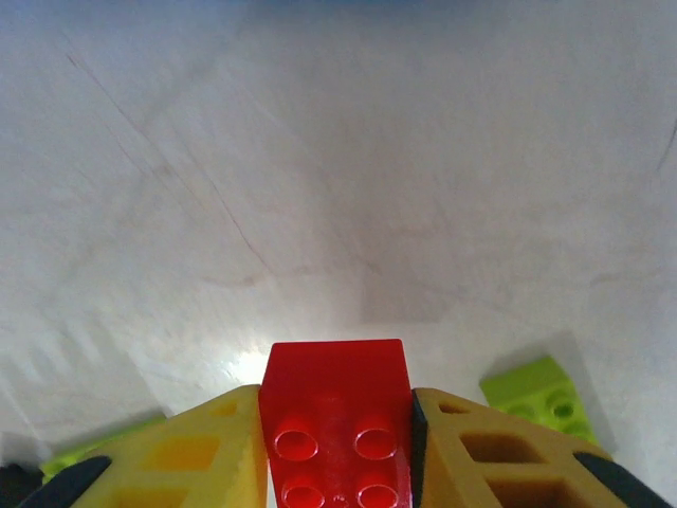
The depth of the point at (424,66) is 14.5cm.
The depth of the point at (300,100) is 15.1cm.
The depth of the point at (171,394) is 18.8cm.
The depth of the point at (360,314) is 17.1cm.
The depth of the point at (249,376) is 18.3cm.
The depth of the point at (442,316) is 16.9cm.
